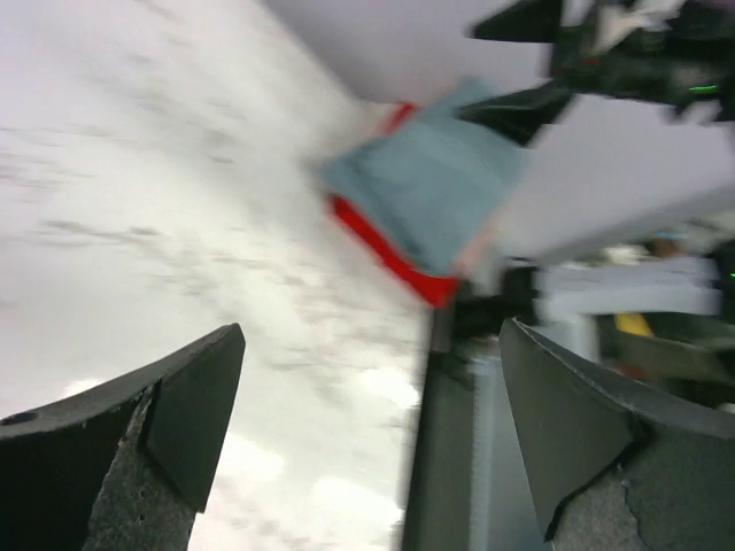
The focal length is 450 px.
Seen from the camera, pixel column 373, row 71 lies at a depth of 74.0 cm.
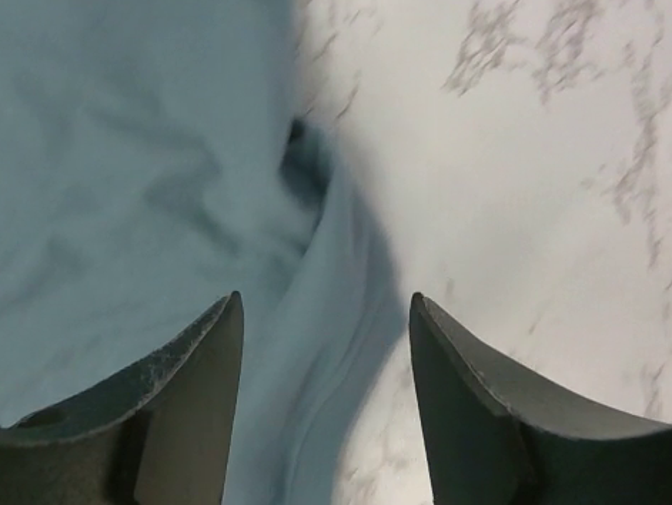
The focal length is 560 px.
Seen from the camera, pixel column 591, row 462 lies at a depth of 4.7 cm.
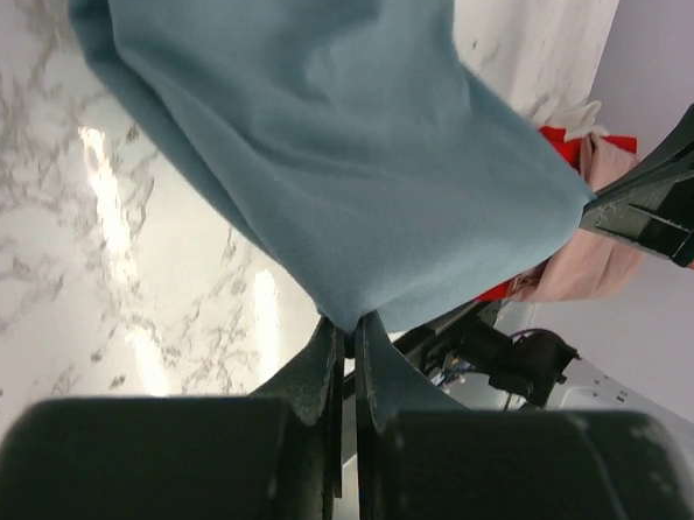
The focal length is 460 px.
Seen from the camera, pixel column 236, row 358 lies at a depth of 34.5 cm.
